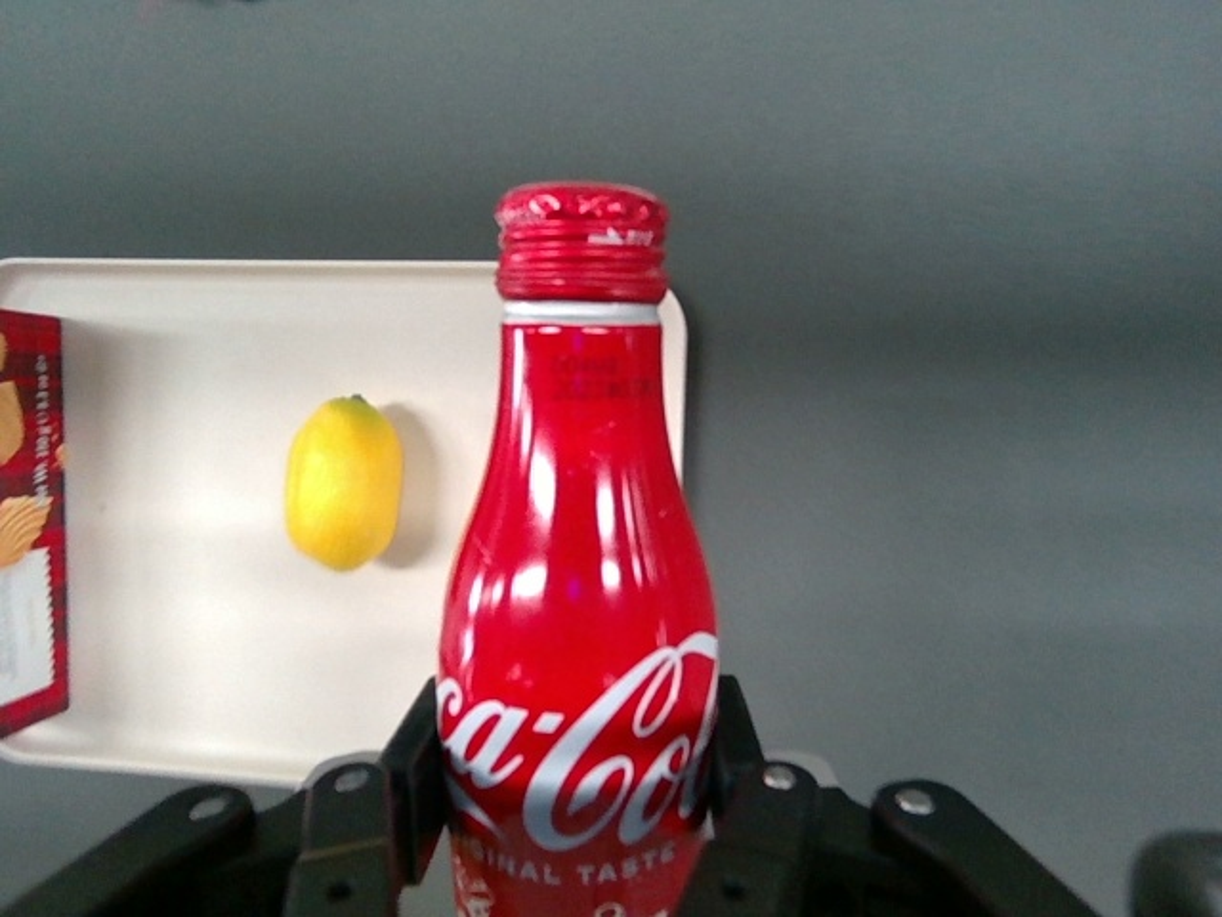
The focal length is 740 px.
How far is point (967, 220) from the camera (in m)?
0.34
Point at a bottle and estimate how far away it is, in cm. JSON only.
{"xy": [579, 625], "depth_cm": 10.7}
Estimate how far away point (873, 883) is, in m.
0.09
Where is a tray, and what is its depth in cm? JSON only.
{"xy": [231, 660], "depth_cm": 37.7}
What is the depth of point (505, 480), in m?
0.11
